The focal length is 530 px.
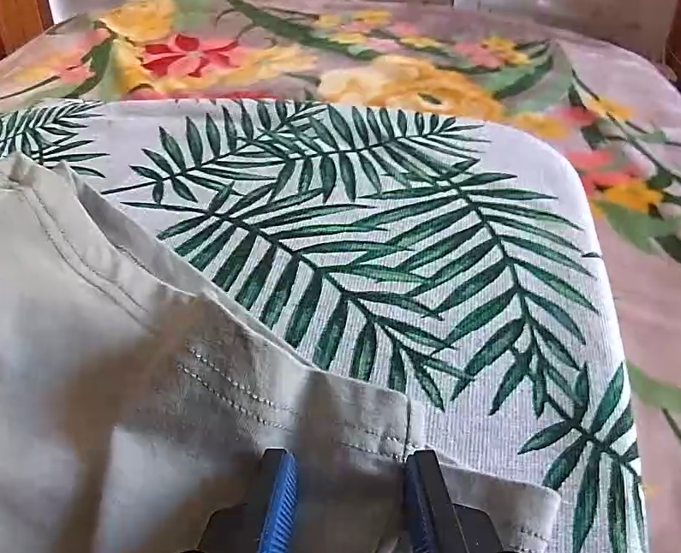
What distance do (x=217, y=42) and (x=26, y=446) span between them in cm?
103.4

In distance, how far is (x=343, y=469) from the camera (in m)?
0.102

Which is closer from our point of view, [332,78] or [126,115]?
[126,115]

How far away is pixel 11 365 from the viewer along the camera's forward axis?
0.118 meters

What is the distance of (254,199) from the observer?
7.18 inches

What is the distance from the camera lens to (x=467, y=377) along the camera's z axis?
13.1 cm

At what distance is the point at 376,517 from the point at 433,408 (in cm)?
3.6

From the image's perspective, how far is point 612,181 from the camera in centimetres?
64.9

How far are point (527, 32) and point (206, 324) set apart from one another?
1176 millimetres

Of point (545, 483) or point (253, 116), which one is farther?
point (253, 116)

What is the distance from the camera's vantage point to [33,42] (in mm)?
993

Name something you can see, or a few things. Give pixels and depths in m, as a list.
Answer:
- palm-print cover (405, 230): 0.170 m
- grey-green pants (11, 401): 0.113 m

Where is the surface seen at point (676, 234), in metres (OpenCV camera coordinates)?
(0.427, -0.064, 0.578)

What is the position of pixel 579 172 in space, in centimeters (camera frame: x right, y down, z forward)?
(32.4, -14.8, 66.3)

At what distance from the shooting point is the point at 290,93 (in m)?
0.810

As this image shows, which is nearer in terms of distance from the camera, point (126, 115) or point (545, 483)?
point (545, 483)

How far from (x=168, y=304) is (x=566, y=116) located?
31.65 inches

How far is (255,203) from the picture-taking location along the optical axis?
181 mm
